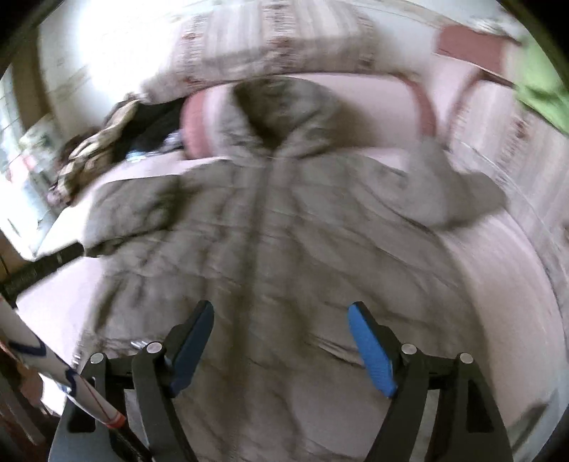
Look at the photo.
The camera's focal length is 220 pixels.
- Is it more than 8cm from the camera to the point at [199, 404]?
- Yes.
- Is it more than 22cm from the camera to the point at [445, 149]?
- Yes.
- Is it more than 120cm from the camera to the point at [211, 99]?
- No.
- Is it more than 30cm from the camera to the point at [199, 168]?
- Yes.
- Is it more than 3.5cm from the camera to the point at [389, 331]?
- Yes.
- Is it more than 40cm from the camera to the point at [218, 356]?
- No.
